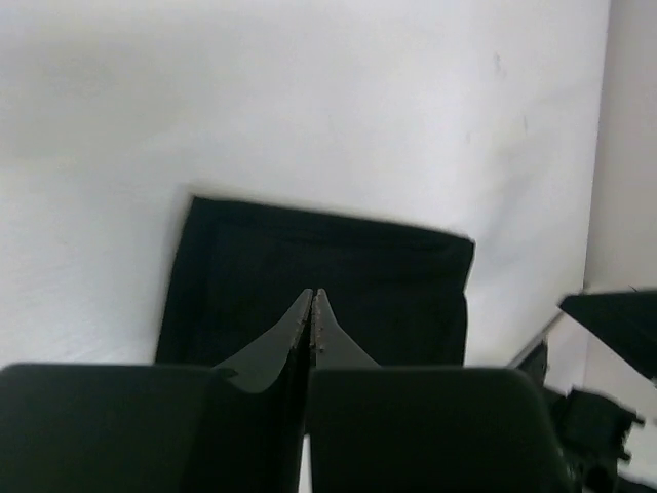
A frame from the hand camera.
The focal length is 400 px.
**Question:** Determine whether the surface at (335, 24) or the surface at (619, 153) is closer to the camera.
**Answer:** The surface at (335, 24)

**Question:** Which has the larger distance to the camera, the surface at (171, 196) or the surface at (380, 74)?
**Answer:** The surface at (380, 74)

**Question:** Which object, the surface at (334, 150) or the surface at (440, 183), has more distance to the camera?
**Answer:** The surface at (440, 183)

